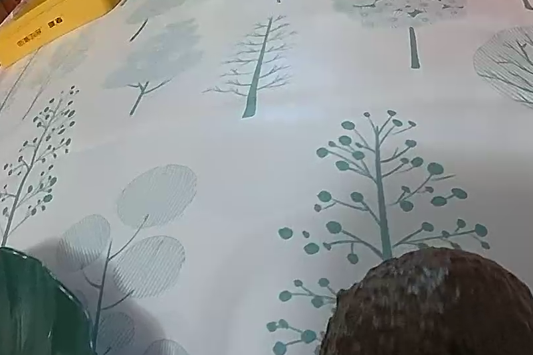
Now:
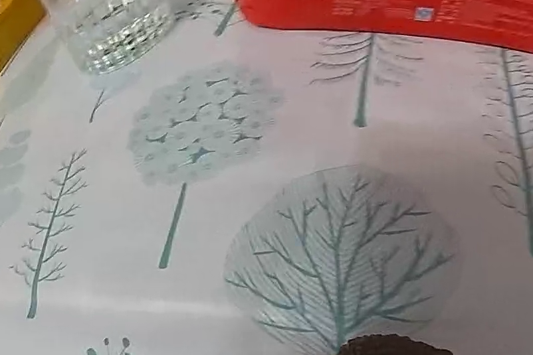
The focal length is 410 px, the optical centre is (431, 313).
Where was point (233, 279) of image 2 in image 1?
[486, 74]
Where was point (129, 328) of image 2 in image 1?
[392, 104]
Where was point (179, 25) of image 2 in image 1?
out of view
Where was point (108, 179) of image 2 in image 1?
[325, 26]
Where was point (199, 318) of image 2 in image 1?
[463, 96]
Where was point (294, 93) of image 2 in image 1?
out of view
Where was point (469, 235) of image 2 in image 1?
out of view
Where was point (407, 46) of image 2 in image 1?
out of view
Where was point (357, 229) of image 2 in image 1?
out of view
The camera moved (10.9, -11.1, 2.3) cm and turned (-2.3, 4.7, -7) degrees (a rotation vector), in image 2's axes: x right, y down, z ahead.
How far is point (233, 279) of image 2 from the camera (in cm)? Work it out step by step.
In image 1: (486, 74)
Lens distortion: too large to triangulate
Estimated depth ≈ 15.5 cm
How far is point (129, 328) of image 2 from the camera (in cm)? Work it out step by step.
In image 1: (392, 104)
Lens distortion: too large to triangulate
Estimated depth ≈ 14.0 cm
